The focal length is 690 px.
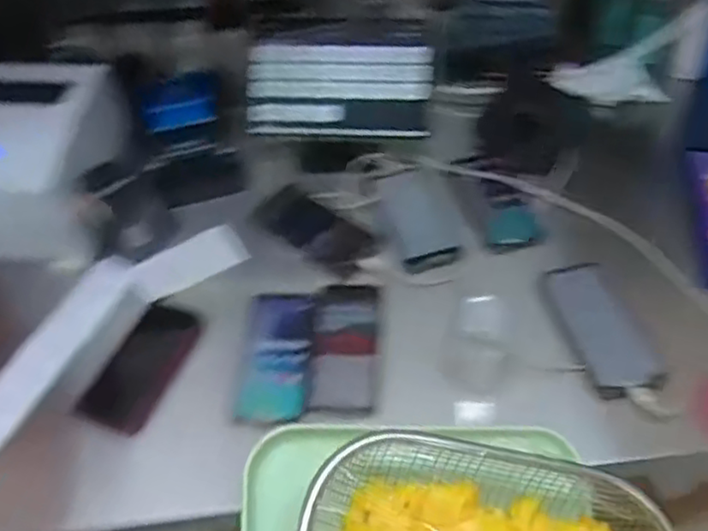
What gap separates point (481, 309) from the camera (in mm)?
734

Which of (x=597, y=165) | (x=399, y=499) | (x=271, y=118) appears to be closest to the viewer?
(x=399, y=499)

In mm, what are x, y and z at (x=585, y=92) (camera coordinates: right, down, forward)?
(350, -263, 1042)

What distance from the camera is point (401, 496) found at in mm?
413

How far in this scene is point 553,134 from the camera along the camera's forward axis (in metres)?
1.062

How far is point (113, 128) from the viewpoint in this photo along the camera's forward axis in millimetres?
889

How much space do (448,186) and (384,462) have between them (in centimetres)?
59.6

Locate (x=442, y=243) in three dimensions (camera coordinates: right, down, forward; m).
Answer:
(0.115, -0.028, 0.894)

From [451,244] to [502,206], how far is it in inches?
3.48

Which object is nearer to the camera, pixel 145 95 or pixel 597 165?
pixel 145 95

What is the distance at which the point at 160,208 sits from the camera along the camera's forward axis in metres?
0.948

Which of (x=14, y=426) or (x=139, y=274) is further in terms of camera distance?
(x=139, y=274)

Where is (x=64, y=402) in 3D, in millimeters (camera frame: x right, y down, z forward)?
(-321, 153, 764)

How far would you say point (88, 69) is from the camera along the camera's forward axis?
0.877 meters

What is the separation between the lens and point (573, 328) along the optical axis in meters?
0.795

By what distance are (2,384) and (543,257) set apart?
0.652 meters

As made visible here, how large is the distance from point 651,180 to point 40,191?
91.7 centimetres

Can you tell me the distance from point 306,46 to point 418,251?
33.6 centimetres

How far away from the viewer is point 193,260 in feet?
2.891

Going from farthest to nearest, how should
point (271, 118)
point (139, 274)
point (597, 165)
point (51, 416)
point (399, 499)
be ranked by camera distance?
point (597, 165) > point (271, 118) > point (139, 274) > point (51, 416) > point (399, 499)

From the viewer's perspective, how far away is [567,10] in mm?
1210

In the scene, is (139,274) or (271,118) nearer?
(139,274)

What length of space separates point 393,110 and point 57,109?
1.427 feet
